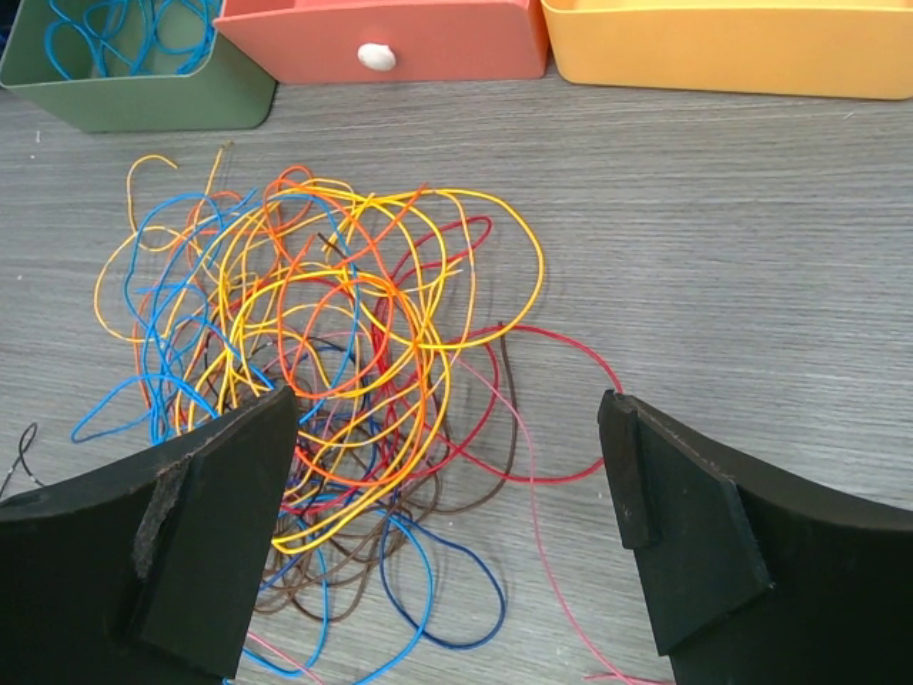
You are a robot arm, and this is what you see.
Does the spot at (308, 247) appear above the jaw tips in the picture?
yes

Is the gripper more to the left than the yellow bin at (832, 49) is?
yes

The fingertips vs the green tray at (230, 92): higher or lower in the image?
lower

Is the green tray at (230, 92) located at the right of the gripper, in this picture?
no

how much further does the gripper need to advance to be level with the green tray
around 25.3cm

